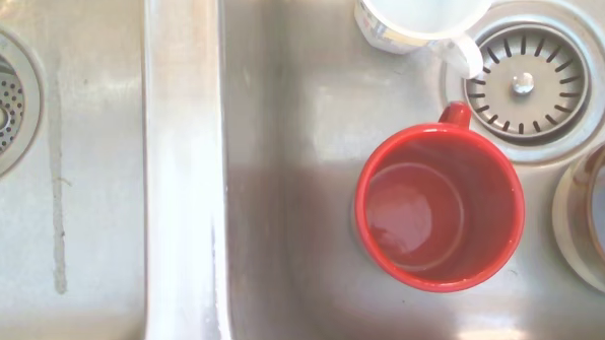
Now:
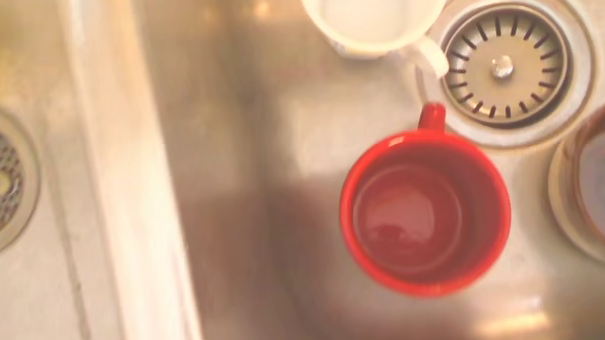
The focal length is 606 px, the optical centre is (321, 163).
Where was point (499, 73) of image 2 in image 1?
[519, 90]
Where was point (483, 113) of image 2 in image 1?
[497, 125]
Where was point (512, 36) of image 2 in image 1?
[535, 56]
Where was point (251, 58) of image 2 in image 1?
[280, 31]
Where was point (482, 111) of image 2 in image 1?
[496, 123]
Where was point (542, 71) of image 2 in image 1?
[560, 95]
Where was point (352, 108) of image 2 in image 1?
[373, 98]
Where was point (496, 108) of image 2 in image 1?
[510, 123]
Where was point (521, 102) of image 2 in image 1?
[535, 121]
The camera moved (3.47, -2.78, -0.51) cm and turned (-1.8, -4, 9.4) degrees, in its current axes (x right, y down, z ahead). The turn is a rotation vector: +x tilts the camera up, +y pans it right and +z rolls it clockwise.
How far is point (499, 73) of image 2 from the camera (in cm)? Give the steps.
In image 1: (519, 90)
Lens distortion: small
Corrected for the turn = (519, 90) rotated by (1.8, 4, -9.4) degrees = (551, 33)
Disparity in x = 551 - 499 = 52 px
Pixels from centre = 551 - 321 = 230 px
Depth = (focal length * move right - pixels from centre * move ahead) / disparity = (606 * 3.47 - 230 * (-0.51)) / 52 = (2102.82 - (-117.3)) / 52 = 2220.12 / 52 = 42.7 cm
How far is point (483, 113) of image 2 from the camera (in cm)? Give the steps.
In image 1: (497, 125)
Lens distortion: small
Corrected for the turn = (497, 125) rotated by (1.8, 4, -9.4) degrees = (534, 72)
Disparity in x = 534 - 483 = 51 px
Pixels from centre = 534 - 321 = 213 px
Depth = (focal length * move right - pixels from centre * move ahead) / disparity = (606 * 3.47 - 213 * (-0.51)) / 51 = (2102.82 - (-108.63)) / 51 = 2211.45 / 51 = 43.4 cm
